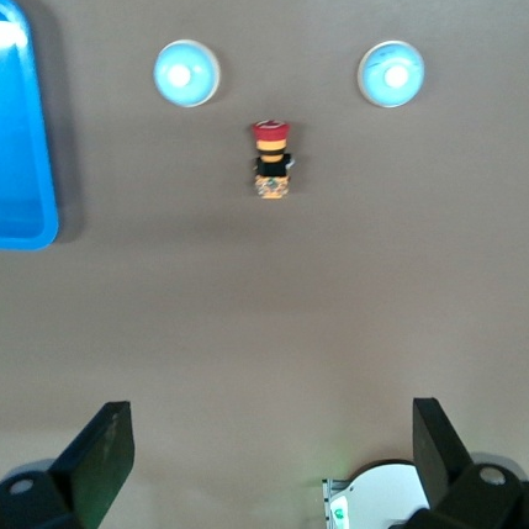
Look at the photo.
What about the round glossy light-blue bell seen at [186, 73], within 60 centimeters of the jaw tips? Yes.
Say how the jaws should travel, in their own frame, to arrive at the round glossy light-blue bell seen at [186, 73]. Left: 9.6 centimeters, up: 17.7 centimeters, forward: 30.6 centimeters.
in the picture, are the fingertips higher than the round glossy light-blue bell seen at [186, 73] No.
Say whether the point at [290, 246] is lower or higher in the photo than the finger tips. Higher.
